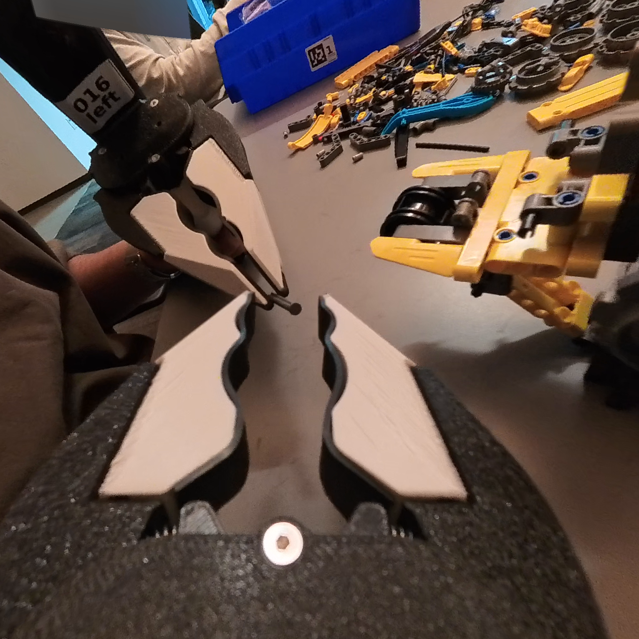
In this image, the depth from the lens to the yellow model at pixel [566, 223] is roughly 114 mm.
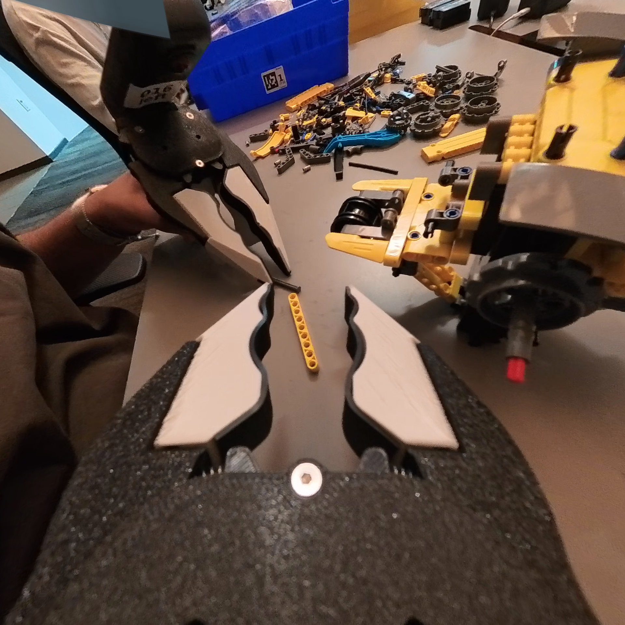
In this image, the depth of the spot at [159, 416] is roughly 68 mm.
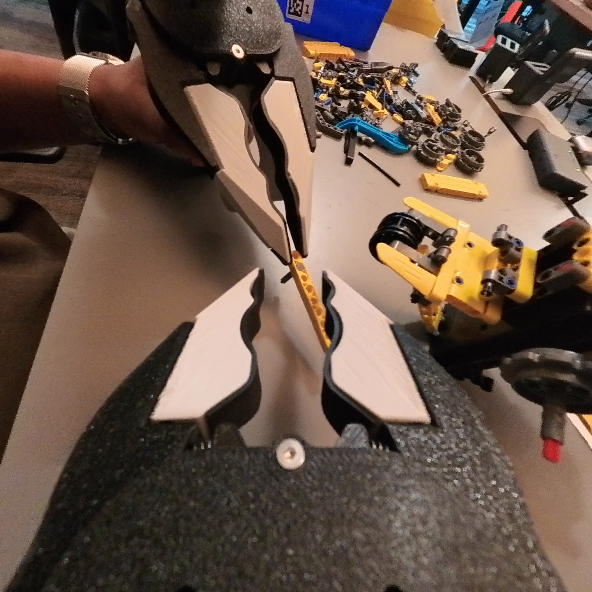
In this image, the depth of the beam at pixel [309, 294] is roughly 156 mm.
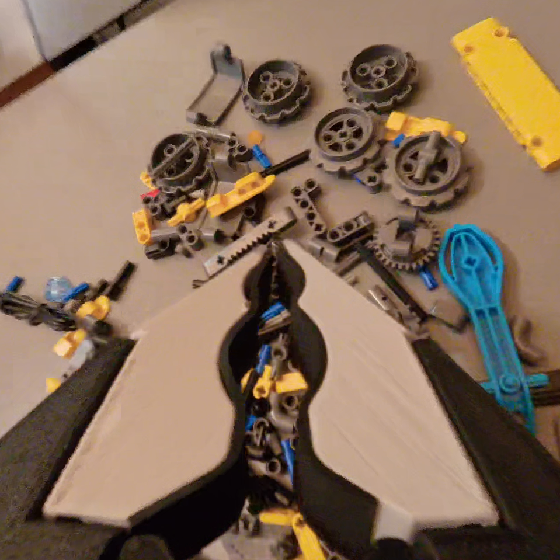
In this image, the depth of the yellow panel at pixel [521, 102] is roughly 228 mm.
